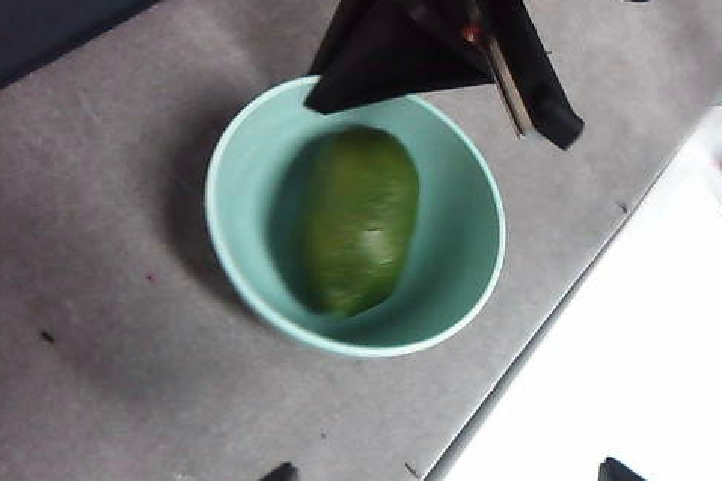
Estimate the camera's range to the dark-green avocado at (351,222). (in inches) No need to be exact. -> The depth is 11 in.
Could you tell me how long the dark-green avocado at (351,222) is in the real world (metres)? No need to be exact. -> About 0.08 m, I think.
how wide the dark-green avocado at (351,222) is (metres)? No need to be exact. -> Close to 0.05 m.
